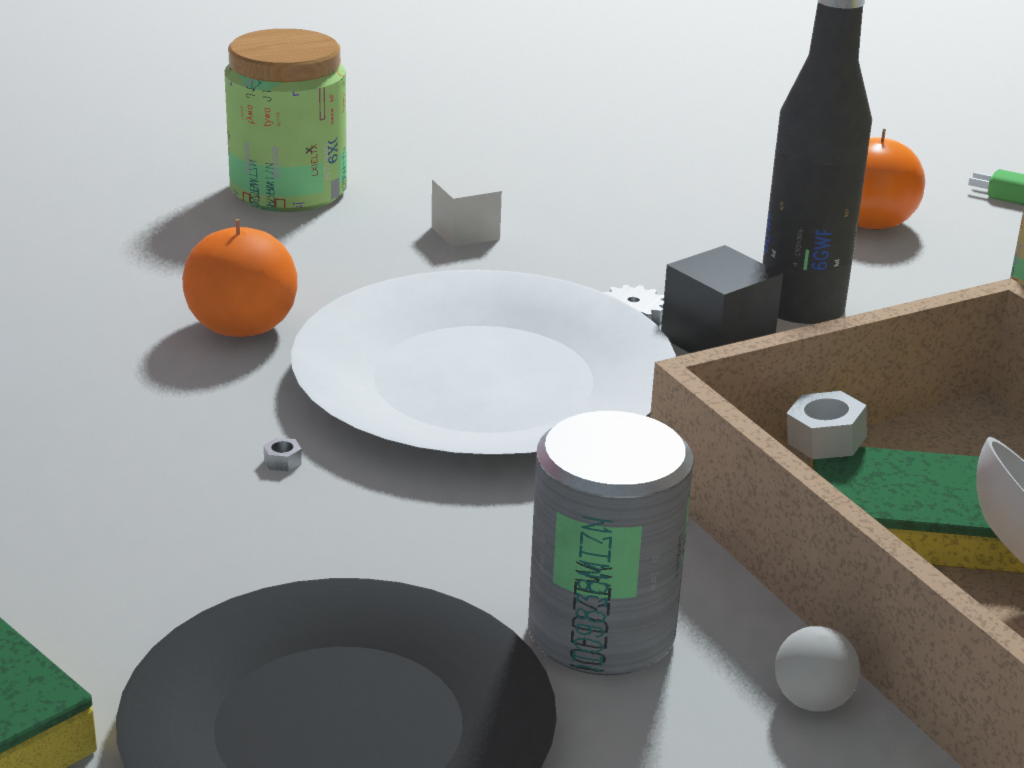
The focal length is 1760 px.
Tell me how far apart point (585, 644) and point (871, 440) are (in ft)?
0.955

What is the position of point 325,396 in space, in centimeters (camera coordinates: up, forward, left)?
(-0.7, 104.3, 11.1)

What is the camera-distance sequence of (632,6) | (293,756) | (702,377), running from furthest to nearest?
(632,6) > (702,377) > (293,756)

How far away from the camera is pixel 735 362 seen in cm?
98.8

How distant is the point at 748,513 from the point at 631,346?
0.737ft

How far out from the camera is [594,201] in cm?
135.7

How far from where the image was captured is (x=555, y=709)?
31.77 inches

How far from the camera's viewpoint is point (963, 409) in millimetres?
1087

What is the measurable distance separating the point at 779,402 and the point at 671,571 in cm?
21.7

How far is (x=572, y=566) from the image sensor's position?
822 millimetres

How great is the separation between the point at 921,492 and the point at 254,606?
0.362 metres

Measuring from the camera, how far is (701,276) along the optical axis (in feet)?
3.686

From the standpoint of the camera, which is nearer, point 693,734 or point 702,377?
point 693,734

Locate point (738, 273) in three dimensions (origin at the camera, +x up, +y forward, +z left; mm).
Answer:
(71, 1129, -146)

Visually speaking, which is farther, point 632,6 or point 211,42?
point 632,6

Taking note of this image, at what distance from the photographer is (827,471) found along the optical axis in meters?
0.965

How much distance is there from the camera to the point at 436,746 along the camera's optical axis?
2.616ft
